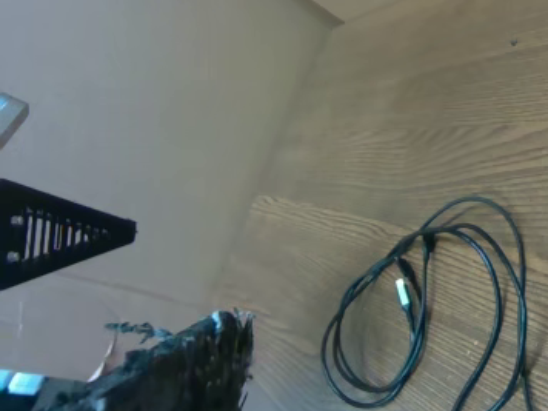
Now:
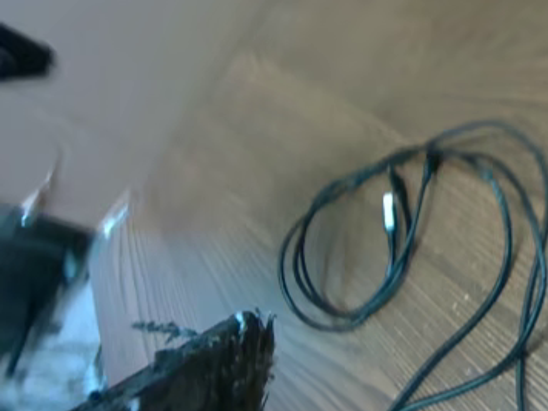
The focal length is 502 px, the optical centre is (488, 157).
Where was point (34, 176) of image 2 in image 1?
[97, 350]
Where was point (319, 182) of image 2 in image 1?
[342, 286]
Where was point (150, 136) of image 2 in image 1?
[190, 288]
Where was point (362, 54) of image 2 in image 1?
[357, 171]
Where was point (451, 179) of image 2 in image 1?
[445, 251]
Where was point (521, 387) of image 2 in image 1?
[528, 398]
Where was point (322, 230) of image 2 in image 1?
[353, 324]
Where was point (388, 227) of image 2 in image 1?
[404, 304]
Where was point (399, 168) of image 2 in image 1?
[404, 255]
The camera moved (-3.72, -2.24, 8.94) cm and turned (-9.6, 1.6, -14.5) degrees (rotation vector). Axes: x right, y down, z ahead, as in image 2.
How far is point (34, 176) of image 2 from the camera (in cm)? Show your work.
Same point in image 1: (97, 350)
Lens distortion: too large to triangulate
Depth by eye ≈ 73.3 cm
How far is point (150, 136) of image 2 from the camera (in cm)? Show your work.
Same point in image 1: (190, 288)
Lens distortion: small
Without the rotation = (190, 288) rotated by (9.6, -1.6, 14.5) degrees = (163, 124)
Disparity in x = 163 - 150 = 13 px
Pixels from centre = 163 - 488 = -325 px
Depth = (focal length * move right - pixels from centre * move ahead) / disparity = (502 * (-3.72) - (-325) * 8.94) / 13 = (-1867.44 - (-2905.5)) / 13 = 1038.06 / 13 = 79.9 cm
